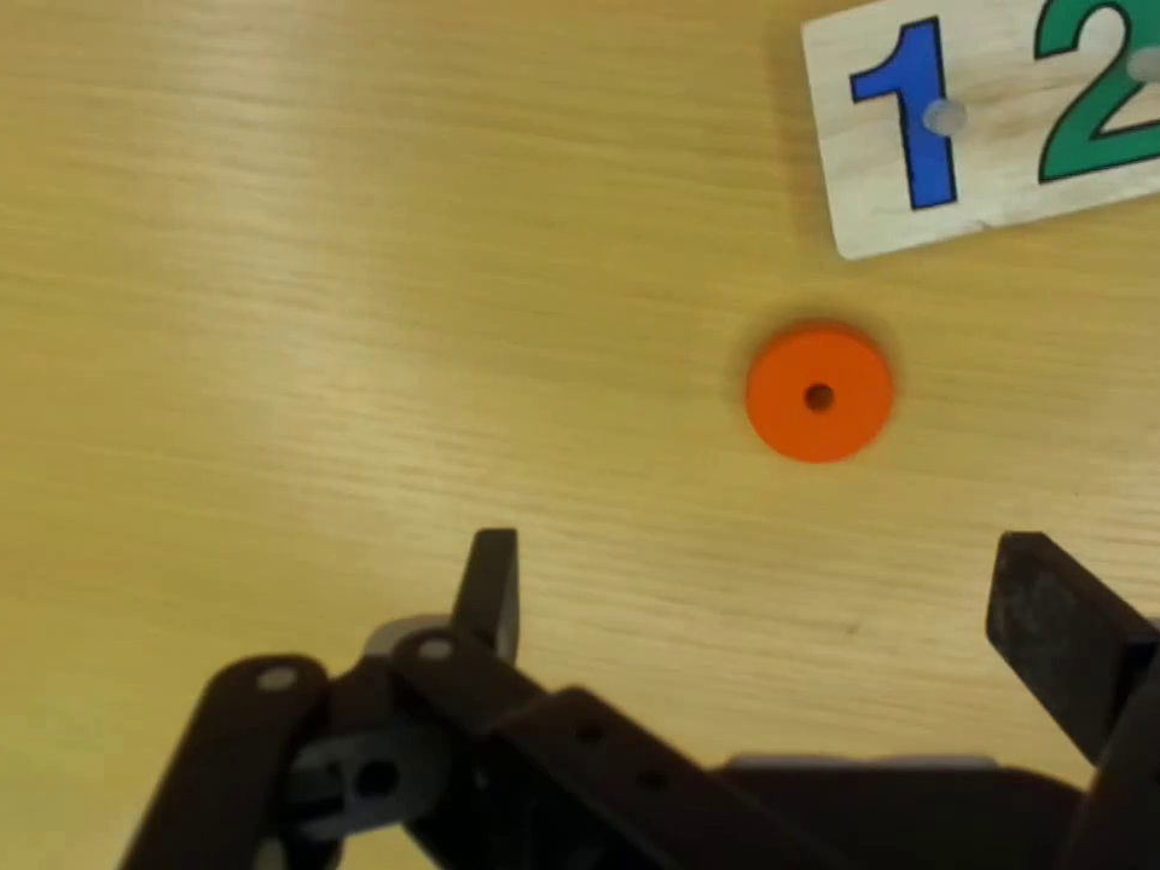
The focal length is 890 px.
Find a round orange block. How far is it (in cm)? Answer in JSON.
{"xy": [821, 384], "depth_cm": 23.2}
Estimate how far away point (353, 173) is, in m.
0.23
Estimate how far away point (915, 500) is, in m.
0.24
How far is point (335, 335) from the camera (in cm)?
25.3
